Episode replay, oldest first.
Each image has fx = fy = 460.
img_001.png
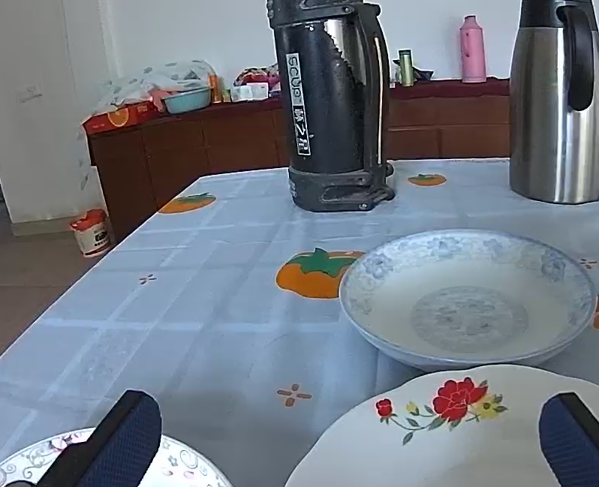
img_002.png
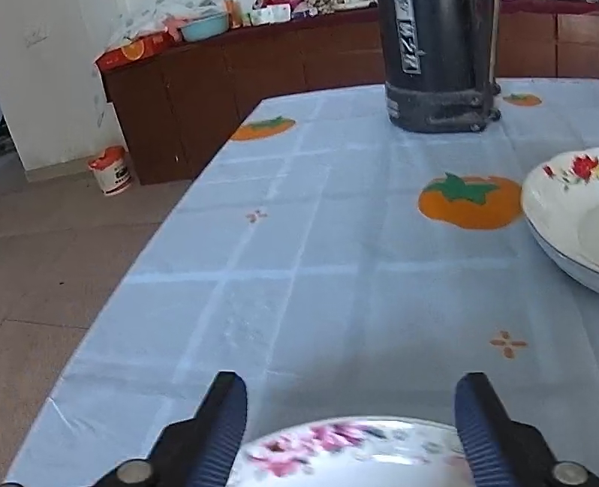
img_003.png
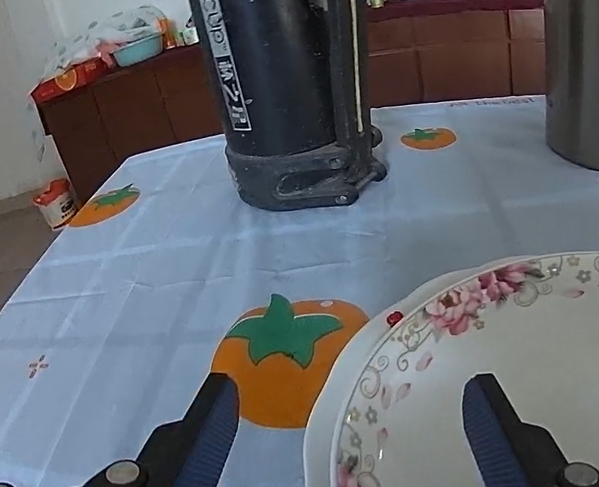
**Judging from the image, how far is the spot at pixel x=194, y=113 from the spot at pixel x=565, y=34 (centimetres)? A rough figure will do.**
203

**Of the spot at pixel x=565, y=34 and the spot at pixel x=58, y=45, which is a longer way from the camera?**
spot at pixel x=58, y=45

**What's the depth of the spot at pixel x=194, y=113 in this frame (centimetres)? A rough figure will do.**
213

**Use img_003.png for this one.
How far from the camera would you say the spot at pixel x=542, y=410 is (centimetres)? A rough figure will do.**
16

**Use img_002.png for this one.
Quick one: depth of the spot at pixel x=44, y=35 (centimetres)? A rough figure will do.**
274

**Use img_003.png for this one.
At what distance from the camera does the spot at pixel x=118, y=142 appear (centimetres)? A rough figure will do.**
228

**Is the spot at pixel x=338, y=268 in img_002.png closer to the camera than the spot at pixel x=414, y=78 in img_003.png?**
yes

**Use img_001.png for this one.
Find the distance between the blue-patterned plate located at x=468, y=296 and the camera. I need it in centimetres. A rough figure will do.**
33

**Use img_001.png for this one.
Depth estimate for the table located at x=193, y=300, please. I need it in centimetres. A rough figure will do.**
39

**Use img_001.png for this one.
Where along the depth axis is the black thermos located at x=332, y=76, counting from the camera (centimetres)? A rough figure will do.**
48

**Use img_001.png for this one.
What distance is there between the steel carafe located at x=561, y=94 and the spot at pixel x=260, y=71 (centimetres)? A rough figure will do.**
226

